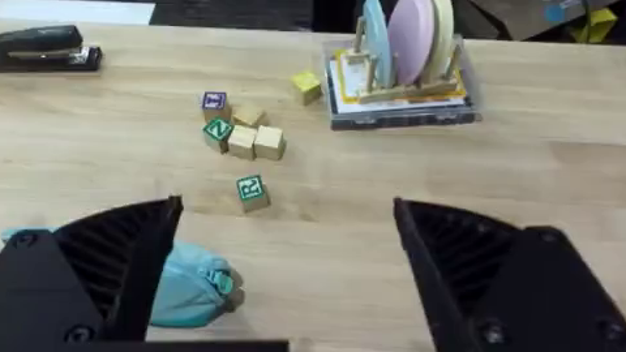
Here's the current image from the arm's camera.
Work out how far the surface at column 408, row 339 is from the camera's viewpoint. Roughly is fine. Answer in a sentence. The camera is separated from the surface at column 408, row 339 by 499 millimeters.
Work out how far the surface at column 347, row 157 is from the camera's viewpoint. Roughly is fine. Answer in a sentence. The camera is separated from the surface at column 347, row 157 by 608 millimeters.
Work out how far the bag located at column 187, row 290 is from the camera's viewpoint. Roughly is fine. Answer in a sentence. The camera is separated from the bag located at column 187, row 290 by 445 millimeters.
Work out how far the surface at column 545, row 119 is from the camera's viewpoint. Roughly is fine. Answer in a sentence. The camera is separated from the surface at column 545, row 119 by 646 millimeters.
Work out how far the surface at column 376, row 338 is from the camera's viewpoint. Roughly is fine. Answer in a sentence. The camera is separated from the surface at column 376, row 338 by 498 millimeters.
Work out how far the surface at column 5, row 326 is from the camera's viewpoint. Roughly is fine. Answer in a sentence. The camera is separated from the surface at column 5, row 326 by 106 millimeters.
